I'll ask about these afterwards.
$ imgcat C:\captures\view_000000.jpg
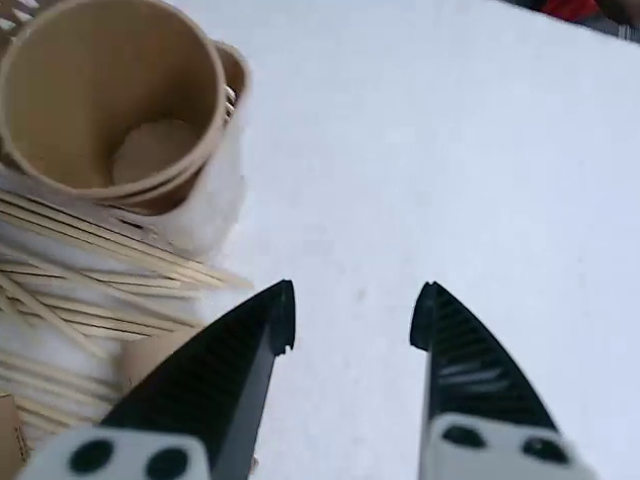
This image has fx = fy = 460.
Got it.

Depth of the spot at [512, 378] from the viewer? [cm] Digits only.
9.4
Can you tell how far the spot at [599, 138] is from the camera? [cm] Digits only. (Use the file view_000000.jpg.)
37.6
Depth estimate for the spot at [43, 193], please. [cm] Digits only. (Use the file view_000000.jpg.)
30.2
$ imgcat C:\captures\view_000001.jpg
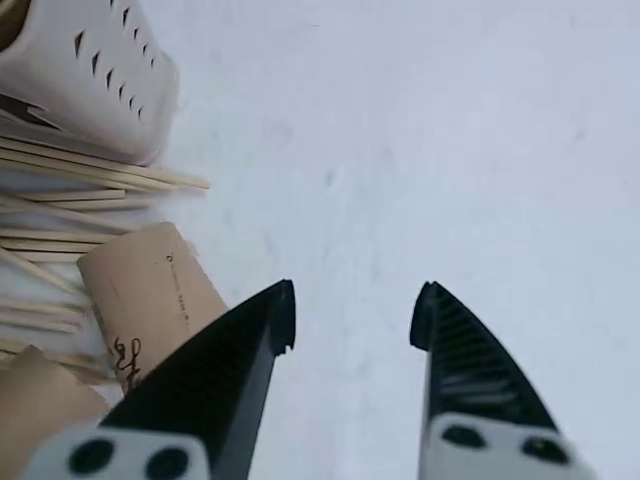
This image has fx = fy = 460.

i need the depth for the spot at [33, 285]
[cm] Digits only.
27.2
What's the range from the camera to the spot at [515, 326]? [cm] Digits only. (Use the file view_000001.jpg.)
30.9
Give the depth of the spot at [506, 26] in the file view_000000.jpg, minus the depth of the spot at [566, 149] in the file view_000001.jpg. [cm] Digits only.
6.7
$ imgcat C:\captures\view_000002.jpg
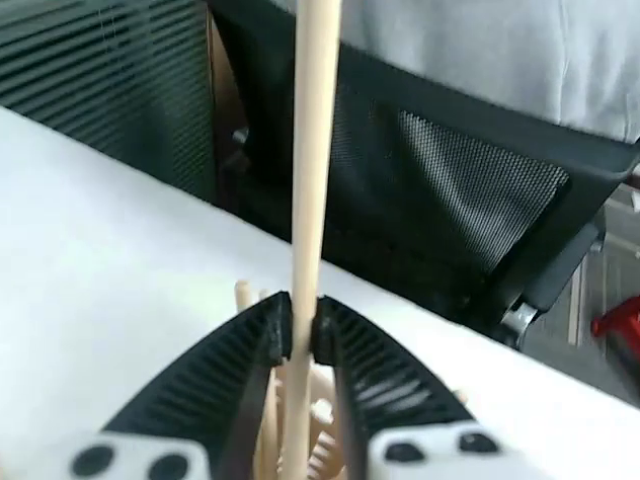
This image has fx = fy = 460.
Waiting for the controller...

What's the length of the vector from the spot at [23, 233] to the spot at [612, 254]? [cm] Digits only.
180.9
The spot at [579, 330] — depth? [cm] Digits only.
140.7
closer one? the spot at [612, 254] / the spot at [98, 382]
spot at [98, 382]
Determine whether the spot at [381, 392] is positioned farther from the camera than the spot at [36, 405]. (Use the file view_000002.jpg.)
no
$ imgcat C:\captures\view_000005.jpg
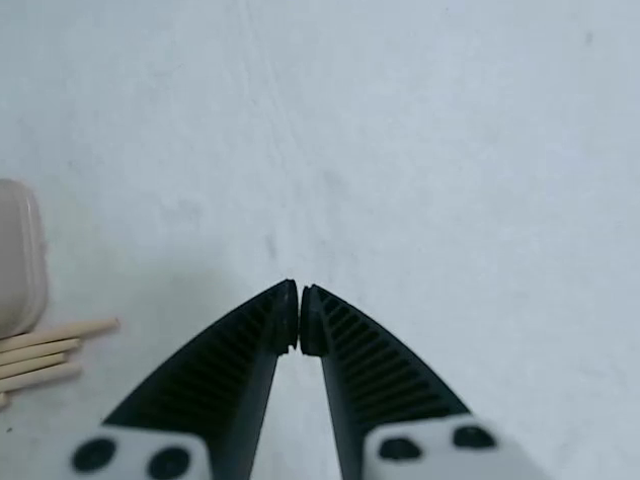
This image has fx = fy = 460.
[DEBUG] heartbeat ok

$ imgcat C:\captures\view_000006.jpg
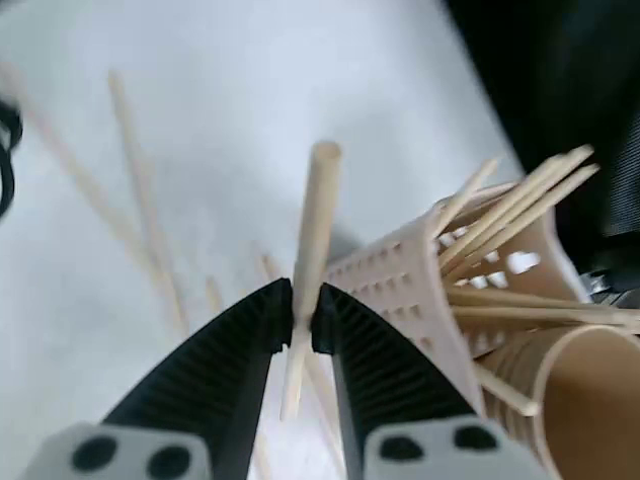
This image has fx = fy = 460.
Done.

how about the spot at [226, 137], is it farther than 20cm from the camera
yes
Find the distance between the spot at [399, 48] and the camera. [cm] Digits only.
44.1
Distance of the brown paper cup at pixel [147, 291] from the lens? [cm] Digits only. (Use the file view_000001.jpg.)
22.4
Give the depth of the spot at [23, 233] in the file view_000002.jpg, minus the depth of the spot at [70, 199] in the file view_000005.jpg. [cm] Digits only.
21.6
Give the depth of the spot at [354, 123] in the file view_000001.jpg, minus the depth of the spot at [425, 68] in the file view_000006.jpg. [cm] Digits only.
-15.2
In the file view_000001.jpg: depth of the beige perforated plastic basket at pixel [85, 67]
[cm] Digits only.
16.1
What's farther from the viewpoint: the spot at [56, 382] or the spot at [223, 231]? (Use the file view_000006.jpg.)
spot at [223, 231]
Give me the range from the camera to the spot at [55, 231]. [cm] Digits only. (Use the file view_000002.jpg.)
43.6
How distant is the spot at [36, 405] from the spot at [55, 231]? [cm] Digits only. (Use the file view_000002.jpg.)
18.1
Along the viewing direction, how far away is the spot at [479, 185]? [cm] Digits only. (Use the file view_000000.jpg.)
35.5
